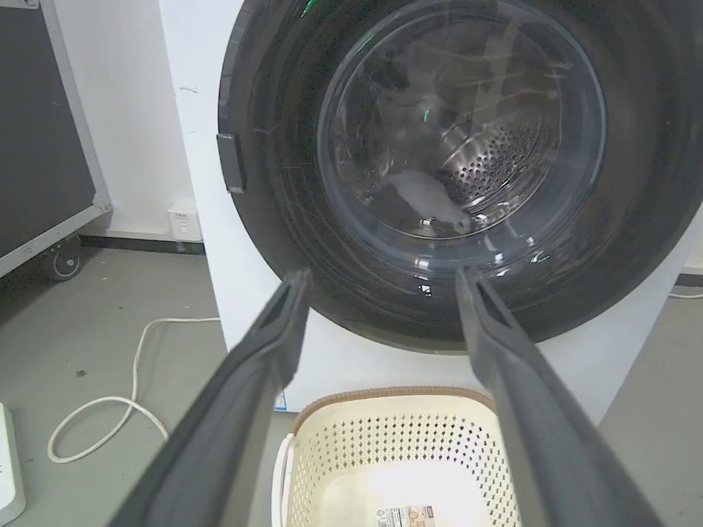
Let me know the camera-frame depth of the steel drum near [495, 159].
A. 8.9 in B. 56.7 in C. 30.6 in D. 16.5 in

D

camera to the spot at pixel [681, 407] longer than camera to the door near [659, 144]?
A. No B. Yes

B

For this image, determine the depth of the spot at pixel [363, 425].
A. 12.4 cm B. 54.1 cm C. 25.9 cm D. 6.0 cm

B

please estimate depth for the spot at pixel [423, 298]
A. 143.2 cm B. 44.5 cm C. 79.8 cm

B

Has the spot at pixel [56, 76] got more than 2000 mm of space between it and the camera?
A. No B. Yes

A

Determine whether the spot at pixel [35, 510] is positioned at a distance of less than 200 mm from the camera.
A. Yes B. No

B

